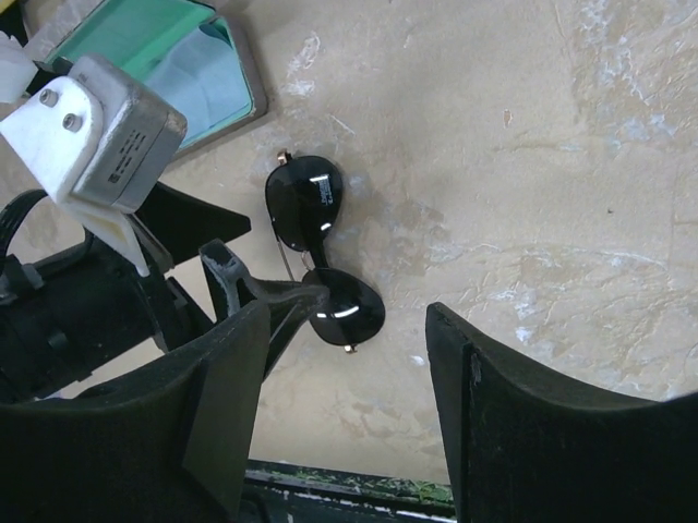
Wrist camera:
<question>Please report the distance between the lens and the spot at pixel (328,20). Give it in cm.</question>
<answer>26.2 centimeters, roughly.</answer>
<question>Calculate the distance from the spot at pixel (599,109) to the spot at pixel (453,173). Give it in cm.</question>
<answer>It comes to 8.0 centimeters.</answer>
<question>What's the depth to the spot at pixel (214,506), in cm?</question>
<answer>8.7 centimeters or so.</answer>
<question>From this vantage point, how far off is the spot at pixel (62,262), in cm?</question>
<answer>It's about 19.0 centimeters away.</answer>
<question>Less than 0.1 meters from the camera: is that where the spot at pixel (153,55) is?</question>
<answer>No.</answer>
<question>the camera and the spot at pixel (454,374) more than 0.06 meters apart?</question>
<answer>Yes.</answer>
